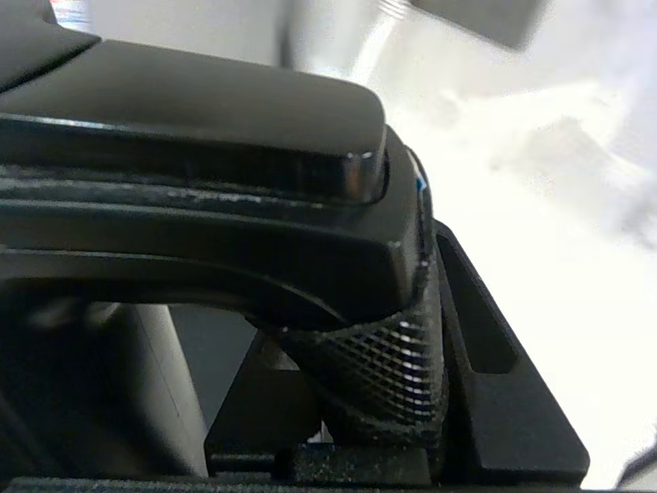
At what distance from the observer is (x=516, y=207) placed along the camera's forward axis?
415mm

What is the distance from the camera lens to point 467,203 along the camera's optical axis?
455mm

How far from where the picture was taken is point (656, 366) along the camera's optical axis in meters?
0.36

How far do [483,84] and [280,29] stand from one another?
10.61 inches

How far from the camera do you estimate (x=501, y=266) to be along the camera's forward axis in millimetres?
451

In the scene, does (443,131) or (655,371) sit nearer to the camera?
(655,371)

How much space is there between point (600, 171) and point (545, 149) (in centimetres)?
4.8

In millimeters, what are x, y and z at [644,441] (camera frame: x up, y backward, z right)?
(-174, -386, 283)

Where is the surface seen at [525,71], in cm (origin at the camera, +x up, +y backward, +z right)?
(14.6, -36.5, 16.5)

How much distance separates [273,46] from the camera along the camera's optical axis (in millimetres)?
545

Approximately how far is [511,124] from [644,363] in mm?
236

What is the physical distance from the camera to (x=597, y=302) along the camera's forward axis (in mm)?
386

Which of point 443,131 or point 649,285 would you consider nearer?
point 649,285

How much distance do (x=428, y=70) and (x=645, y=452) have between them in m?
0.41

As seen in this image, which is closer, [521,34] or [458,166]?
[521,34]

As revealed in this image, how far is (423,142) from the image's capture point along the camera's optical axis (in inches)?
18.51

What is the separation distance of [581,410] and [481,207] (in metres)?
0.22

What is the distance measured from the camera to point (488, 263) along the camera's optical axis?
0.46m

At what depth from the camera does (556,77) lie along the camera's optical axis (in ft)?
1.15

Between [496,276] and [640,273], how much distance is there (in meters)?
0.13

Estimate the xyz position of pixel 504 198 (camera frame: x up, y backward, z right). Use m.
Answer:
(0.046, -0.422, 0.169)
